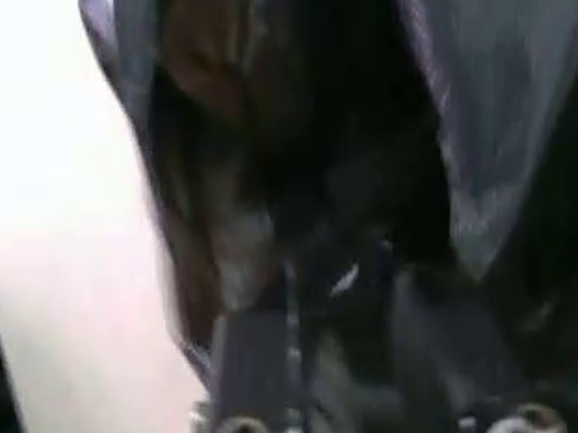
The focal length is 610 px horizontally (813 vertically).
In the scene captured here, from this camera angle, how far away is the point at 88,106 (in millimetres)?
535

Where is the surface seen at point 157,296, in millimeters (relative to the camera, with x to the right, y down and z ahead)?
(-117, 53, 532)

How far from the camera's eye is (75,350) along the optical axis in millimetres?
618

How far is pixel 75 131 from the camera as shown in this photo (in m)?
0.551

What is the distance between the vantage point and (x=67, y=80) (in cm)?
54.5

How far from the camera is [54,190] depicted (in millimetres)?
584

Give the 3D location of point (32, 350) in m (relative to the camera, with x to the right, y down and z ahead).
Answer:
(-0.288, 0.112, 0.665)

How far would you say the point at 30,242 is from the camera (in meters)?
0.626

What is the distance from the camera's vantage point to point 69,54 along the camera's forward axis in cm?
53.7

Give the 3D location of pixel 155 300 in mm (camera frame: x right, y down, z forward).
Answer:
(-119, 56, 533)

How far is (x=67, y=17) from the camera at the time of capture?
52.9 centimetres

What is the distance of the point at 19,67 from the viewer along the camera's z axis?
579 millimetres
